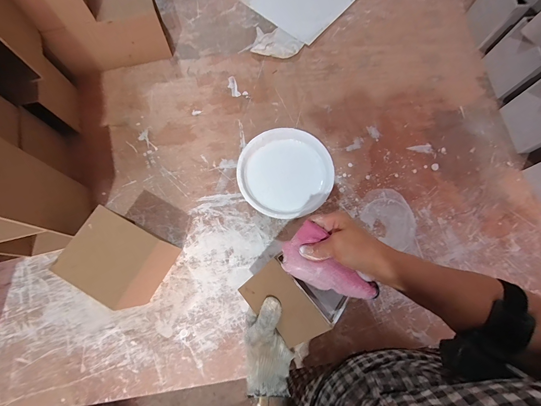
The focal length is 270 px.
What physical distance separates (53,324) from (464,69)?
39.32 inches

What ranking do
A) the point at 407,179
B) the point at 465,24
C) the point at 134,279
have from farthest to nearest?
the point at 465,24 → the point at 407,179 → the point at 134,279

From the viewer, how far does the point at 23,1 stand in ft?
1.41

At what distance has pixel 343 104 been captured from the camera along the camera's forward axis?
23.10 inches

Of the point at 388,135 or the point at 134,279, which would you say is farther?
the point at 388,135

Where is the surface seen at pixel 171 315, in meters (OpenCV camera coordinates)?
(-0.170, 0.194, 0.457)

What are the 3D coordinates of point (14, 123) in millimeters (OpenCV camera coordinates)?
(-402, -124, 417)

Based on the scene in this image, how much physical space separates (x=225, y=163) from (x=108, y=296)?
0.30m

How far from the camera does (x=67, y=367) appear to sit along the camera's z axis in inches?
16.86

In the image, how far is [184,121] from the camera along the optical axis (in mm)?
568

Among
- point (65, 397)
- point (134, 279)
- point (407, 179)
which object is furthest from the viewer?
point (407, 179)

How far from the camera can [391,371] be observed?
295 mm

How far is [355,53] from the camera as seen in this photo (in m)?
0.61

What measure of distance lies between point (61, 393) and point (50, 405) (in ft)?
0.07

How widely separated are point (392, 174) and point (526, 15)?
42.7 centimetres

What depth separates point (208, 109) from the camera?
0.58 m

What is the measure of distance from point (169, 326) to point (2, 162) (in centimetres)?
33.1

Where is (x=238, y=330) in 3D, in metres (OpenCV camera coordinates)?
(-0.055, 0.219, 0.454)

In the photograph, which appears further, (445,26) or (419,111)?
(445,26)

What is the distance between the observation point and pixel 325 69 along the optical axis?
611 millimetres

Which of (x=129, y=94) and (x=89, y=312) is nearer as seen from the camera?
(x=89, y=312)

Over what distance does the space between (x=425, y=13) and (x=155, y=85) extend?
69.3cm

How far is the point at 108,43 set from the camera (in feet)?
1.76
